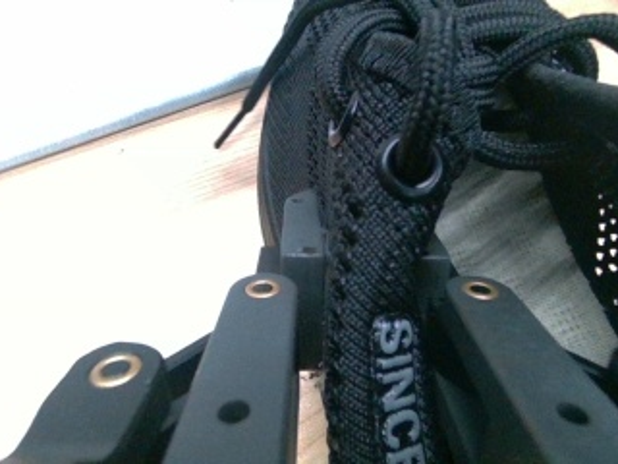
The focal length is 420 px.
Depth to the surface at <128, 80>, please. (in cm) 19.2 centimetres.
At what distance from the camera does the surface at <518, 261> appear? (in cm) 14.2 centimetres.
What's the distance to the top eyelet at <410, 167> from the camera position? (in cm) 7.5 centimetres.
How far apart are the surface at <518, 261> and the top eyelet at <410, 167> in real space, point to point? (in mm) 89 millimetres.
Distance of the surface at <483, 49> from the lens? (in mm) 88 millimetres.
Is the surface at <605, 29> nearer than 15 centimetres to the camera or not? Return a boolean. True
